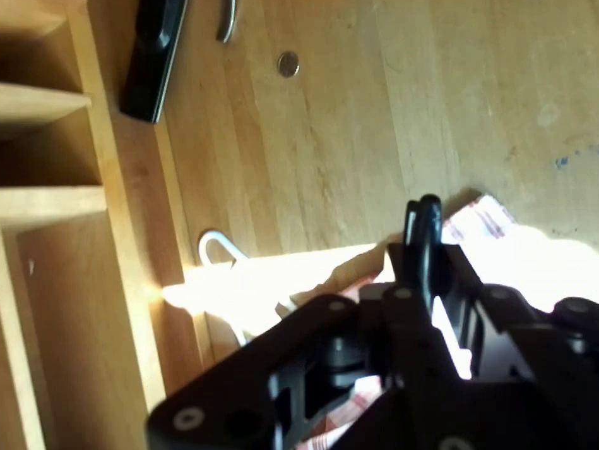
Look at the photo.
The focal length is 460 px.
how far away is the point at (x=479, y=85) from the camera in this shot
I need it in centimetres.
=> 35.3cm.
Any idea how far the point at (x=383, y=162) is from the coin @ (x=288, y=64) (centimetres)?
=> 13.7cm.
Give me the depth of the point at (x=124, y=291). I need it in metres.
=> 0.371m.
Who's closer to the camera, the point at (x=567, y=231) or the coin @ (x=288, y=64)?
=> The point at (x=567, y=231).
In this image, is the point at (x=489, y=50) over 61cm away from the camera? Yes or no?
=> No.
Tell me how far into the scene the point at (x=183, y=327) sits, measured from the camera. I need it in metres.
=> 0.556m.
